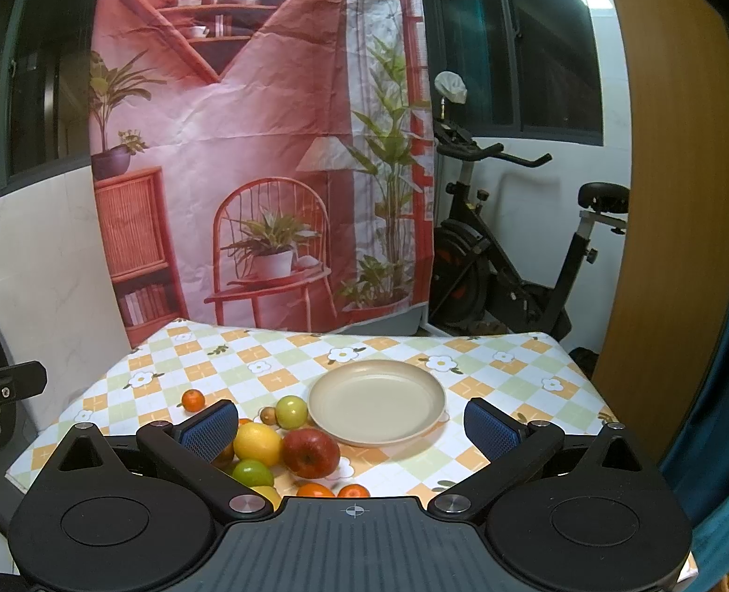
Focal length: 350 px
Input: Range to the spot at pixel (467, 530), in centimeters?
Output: 4.8
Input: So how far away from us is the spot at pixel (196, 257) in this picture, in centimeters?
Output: 95.7
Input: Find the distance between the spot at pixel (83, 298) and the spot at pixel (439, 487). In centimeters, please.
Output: 131.3
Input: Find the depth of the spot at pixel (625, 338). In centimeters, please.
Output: 69.5
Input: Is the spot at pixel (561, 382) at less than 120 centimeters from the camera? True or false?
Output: True
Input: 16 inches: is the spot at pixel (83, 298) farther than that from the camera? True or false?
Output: True
